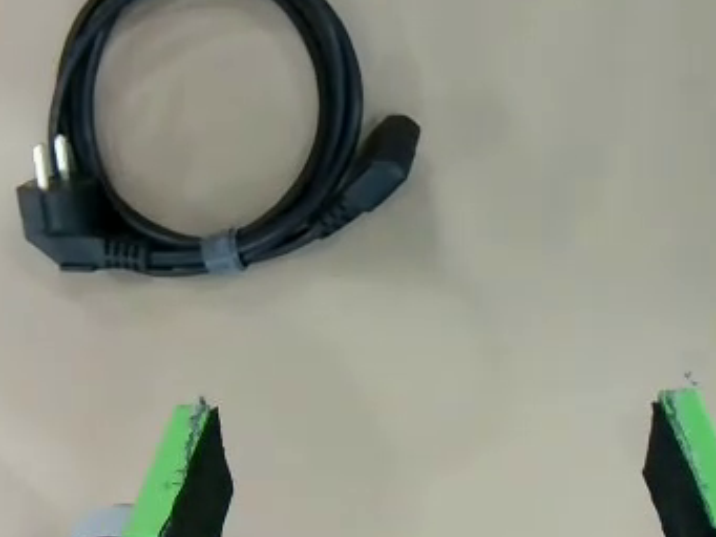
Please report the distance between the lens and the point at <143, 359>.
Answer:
0.335 metres.
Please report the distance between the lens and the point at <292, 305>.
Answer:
0.329 metres.
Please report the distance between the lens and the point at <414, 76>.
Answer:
0.322 metres.
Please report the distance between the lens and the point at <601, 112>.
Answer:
0.316 metres.
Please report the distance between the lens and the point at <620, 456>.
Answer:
0.319 metres.
